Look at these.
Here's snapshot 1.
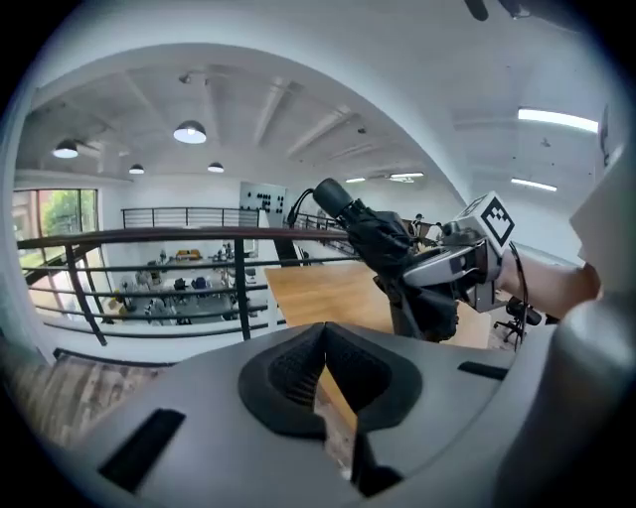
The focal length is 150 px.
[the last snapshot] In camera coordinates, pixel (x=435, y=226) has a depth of 14.2 feet.
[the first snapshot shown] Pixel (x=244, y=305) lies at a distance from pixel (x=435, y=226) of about 18.8 feet.
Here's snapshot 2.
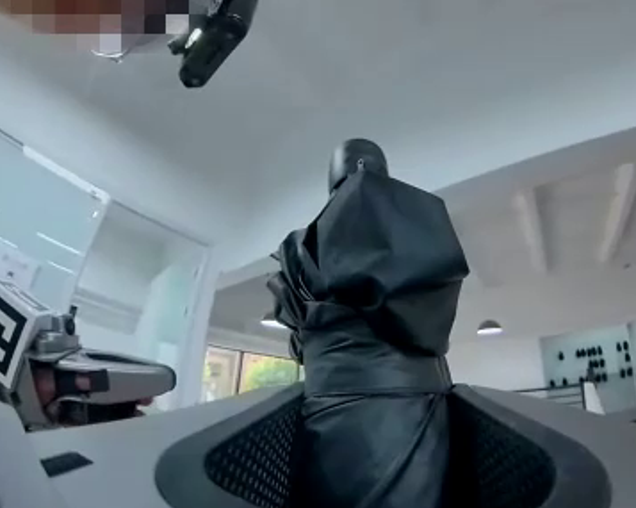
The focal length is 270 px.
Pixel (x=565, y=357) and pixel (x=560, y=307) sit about 5.7 feet from each other.
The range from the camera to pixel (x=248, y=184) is 9.7 feet.
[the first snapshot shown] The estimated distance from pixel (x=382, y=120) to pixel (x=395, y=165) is 15.2 feet.
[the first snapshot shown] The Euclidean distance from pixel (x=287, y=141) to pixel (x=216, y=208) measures 12.7 feet.
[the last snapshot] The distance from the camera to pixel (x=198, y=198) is 8.2 feet.
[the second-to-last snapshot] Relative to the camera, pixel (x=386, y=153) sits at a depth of 14.0 feet.
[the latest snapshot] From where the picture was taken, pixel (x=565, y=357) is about 16.0 feet away.
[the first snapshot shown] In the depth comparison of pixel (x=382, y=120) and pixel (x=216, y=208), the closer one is pixel (x=382, y=120).
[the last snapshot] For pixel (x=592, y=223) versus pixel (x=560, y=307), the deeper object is pixel (x=560, y=307).
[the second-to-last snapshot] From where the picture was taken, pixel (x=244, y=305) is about 3.2 feet away.
